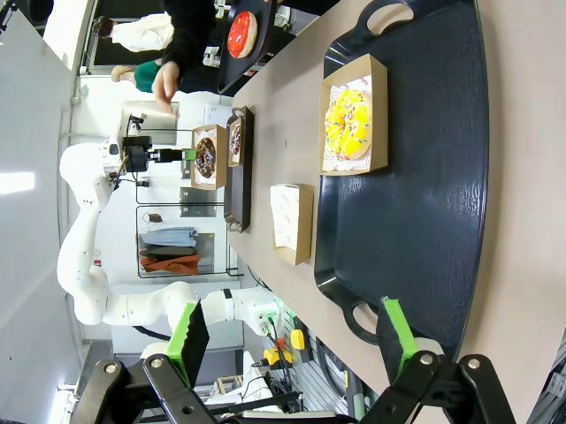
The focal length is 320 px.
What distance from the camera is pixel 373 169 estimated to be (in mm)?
365

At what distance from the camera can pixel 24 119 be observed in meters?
2.416

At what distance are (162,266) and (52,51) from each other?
331.4 cm

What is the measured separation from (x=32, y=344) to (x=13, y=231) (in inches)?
47.06

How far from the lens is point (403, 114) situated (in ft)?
1.117

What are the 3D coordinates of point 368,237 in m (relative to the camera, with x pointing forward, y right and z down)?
(0.410, 0.111, 0.023)

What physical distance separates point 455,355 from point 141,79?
3.216m

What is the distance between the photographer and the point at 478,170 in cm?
25.0

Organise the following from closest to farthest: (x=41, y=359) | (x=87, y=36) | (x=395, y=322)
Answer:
(x=395, y=322), (x=41, y=359), (x=87, y=36)

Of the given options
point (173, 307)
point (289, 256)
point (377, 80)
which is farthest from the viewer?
point (173, 307)

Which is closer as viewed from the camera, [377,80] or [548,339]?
[548,339]

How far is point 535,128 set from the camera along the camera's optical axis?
0.193 meters

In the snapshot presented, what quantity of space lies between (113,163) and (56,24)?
4802mm

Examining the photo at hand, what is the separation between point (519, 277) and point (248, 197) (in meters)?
0.802

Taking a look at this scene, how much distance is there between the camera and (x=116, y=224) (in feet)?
13.694

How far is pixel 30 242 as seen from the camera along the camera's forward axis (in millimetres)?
2704

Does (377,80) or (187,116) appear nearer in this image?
(377,80)

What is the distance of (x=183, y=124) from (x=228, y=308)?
3897mm

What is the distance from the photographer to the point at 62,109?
11.542ft

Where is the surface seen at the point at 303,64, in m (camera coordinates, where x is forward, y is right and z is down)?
(0.593, 0.040, -0.311)

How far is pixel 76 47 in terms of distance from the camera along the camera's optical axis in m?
3.431

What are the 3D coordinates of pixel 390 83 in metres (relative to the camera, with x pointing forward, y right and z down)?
(0.357, 0.132, -0.168)

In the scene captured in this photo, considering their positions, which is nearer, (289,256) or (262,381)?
(289,256)
